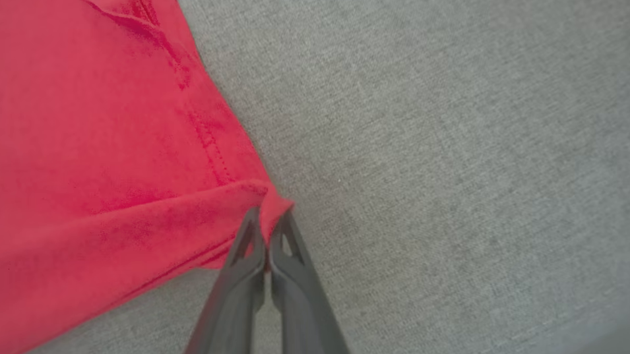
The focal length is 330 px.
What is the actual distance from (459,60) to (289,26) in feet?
0.233

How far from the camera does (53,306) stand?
0.392 ft

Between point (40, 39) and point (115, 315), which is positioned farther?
point (40, 39)

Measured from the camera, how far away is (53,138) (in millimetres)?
137

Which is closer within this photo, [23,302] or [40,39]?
[23,302]

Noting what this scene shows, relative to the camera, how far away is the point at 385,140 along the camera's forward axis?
0.129 m

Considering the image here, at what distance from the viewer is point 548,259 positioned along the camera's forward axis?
12.0 cm

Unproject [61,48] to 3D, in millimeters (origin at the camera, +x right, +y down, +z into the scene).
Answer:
(-121, -62, 147)

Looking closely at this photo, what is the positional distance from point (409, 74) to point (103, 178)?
0.443 feet

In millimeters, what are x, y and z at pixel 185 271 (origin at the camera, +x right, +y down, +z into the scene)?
(-52, 38, 124)

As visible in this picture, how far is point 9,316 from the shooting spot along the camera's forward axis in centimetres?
11.8

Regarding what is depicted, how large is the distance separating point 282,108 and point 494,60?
0.085 m

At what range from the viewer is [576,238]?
12.0 cm

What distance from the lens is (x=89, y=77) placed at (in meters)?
0.144

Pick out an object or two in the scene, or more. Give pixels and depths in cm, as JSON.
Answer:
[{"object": "jersey", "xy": [148, 132], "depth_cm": 13.8}]

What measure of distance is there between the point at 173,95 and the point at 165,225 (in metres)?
0.058

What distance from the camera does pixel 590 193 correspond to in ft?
0.403
